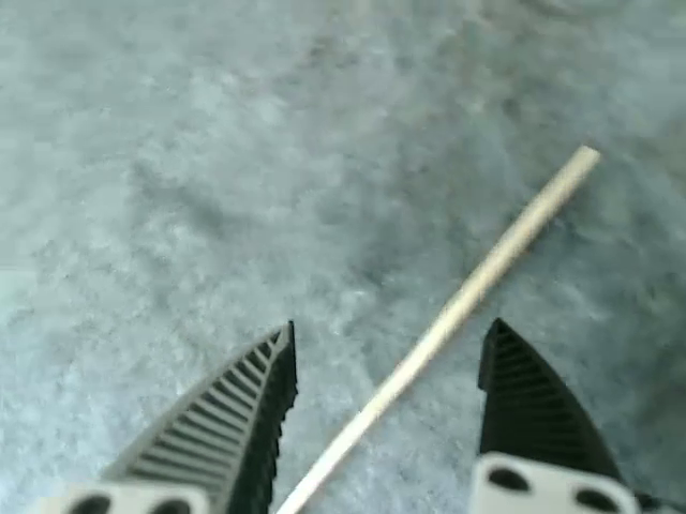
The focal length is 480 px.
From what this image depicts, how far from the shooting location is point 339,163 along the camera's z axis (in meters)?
0.20

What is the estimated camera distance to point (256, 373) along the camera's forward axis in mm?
106

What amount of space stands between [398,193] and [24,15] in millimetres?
234

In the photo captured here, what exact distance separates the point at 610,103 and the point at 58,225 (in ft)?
0.82

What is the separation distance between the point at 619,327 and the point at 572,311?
0.01 meters

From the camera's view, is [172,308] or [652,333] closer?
[652,333]

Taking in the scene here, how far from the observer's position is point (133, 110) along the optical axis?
0.23 meters

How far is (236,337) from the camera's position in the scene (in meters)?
0.21

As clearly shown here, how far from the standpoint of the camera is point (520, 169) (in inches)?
6.78

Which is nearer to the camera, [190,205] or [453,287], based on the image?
[453,287]

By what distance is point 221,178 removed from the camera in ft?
0.70

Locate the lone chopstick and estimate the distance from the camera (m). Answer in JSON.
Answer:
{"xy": [472, 295], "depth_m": 0.177}

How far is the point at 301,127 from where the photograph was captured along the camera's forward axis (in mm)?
201

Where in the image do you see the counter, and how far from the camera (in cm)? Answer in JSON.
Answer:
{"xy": [162, 162], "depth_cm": 22.5}

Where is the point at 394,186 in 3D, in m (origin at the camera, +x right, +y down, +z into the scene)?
(0.021, -0.028, 0.187)

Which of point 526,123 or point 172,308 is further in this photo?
point 172,308

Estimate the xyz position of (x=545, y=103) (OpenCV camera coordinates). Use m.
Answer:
(0.071, -0.054, 0.170)

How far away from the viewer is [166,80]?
0.738 feet

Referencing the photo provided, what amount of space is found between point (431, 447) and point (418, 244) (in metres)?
0.08
